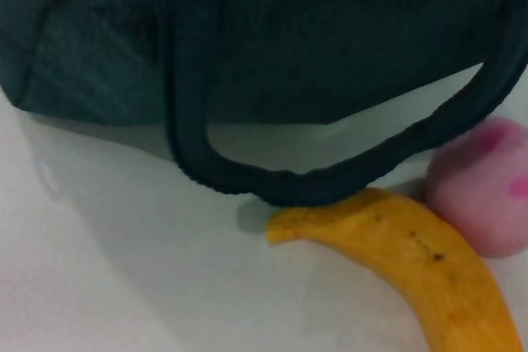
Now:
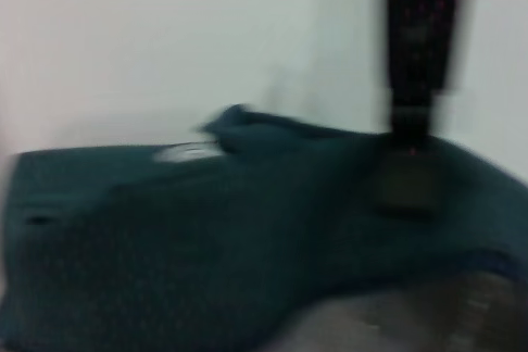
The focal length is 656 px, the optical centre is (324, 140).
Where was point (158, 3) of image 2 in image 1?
out of view
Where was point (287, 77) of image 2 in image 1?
out of view
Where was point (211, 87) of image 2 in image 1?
out of view
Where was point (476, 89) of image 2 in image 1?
out of view
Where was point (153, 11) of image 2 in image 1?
out of view
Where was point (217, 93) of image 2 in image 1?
out of view
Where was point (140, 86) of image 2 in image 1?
out of view
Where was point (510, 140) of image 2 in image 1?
out of view
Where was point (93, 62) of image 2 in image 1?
out of view
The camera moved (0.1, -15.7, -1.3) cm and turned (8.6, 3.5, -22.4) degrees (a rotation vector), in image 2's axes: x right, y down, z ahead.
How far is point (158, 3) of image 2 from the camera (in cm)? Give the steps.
In image 1: out of view, so can't triangulate
Depth by eye ≈ 47.6 cm
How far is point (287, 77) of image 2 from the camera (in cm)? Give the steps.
In image 1: out of view, so can't triangulate
Depth by eye ≈ 49.9 cm
